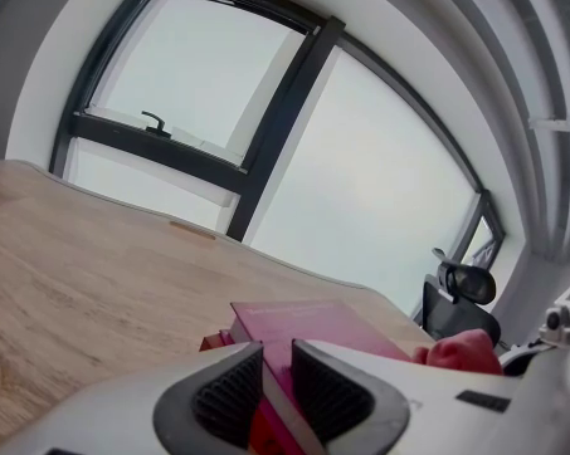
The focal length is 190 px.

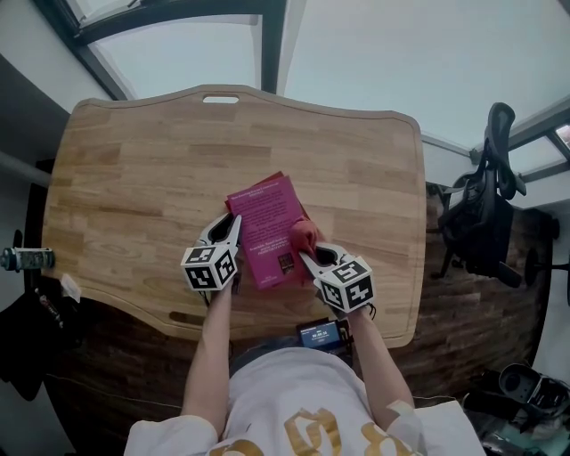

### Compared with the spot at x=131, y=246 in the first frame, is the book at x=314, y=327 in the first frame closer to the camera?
Yes

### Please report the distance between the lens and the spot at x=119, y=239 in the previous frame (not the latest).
About 0.243 m

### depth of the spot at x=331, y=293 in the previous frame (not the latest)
About 0.444 m

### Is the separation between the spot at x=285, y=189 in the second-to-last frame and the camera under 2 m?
Yes

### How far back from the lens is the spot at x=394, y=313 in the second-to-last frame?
About 0.508 m

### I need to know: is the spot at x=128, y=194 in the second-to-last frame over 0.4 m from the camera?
Yes

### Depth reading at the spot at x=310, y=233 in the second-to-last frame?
About 0.955 m

